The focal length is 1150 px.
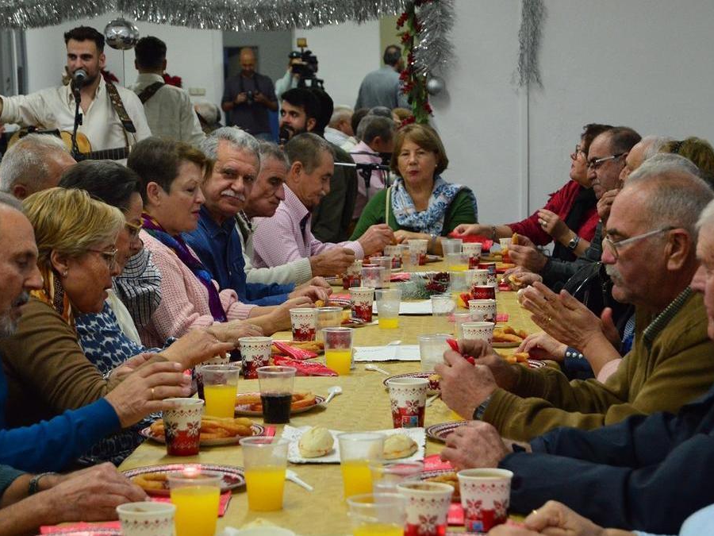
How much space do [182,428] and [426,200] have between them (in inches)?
189

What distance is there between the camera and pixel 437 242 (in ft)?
21.3

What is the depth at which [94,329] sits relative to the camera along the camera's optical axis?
322 centimetres

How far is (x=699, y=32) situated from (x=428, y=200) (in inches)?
106

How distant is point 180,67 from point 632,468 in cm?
1437

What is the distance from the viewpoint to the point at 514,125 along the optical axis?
8.37 metres

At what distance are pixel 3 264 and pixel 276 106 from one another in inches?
459

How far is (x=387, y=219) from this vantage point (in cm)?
700

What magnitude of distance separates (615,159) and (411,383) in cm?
330

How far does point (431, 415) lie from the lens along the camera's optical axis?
2672 mm

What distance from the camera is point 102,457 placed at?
2.94 meters

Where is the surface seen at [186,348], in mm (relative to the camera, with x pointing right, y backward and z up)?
(-446, -3015, -210)

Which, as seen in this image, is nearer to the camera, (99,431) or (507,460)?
(507,460)

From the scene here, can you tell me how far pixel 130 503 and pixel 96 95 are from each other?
540 centimetres

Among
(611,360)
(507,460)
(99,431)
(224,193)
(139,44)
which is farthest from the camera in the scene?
(139,44)

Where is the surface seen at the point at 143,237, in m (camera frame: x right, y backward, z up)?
(-0.75, -4.03, 0.11)

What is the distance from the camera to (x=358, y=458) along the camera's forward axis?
6.41 feet

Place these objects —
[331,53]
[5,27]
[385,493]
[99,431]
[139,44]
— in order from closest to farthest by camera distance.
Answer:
1. [385,493]
2. [99,431]
3. [5,27]
4. [139,44]
5. [331,53]

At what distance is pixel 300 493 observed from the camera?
2053mm

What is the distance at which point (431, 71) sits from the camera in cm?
828

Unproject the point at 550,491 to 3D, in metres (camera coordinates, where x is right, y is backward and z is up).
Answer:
(0.35, -2.05, -0.40)

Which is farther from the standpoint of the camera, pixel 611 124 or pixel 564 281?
pixel 611 124

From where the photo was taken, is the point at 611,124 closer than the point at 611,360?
No
